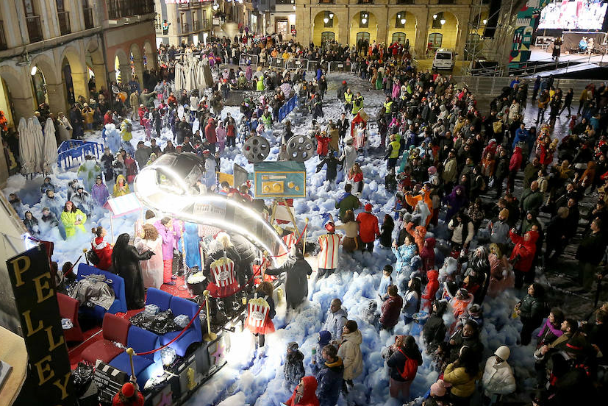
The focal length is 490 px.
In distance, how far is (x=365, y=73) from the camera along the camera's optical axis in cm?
3305

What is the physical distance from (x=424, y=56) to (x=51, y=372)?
4013 cm

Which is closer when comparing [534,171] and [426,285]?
[426,285]

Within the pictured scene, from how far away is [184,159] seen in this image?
11240mm

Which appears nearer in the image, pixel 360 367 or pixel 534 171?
pixel 360 367

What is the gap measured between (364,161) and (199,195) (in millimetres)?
8645

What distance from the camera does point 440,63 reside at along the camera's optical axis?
1321 inches

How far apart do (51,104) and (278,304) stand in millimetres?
17689

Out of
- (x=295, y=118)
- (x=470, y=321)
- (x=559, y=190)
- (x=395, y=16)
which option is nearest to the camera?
(x=470, y=321)

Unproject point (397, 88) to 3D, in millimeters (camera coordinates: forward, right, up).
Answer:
(23332, 4241, 5293)

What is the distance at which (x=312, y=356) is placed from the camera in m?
8.47

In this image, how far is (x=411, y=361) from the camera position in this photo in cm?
735

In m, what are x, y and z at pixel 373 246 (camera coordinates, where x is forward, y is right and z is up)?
(11.85, 1.59, -1.03)

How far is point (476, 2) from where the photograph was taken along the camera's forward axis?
38.8 meters

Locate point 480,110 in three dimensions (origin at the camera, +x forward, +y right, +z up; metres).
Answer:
(25.15, 8.57, 4.54)

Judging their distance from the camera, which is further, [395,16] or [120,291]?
[395,16]

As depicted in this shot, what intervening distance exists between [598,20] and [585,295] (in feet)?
109

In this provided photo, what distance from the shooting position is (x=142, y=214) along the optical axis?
36.2 feet

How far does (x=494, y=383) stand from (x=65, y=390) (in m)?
5.67

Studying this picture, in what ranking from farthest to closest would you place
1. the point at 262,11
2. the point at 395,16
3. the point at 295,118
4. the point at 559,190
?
the point at 262,11, the point at 395,16, the point at 295,118, the point at 559,190

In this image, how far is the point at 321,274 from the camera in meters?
11.1

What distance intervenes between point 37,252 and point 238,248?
558cm

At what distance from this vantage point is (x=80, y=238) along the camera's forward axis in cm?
1292
